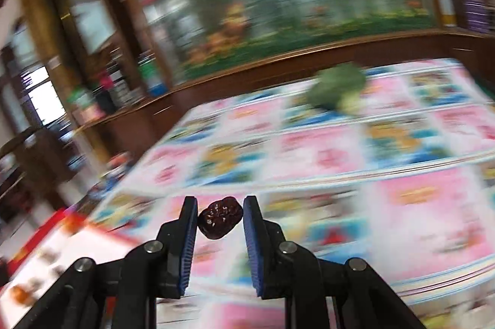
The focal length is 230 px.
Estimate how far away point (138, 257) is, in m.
0.070
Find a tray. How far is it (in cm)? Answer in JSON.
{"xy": [43, 236], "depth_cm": 32.2}
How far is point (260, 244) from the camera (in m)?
0.080
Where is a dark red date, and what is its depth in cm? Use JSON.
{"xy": [219, 217], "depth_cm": 11.7}
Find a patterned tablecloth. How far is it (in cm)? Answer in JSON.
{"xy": [410, 199], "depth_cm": 17.4}
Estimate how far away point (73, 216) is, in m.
0.335
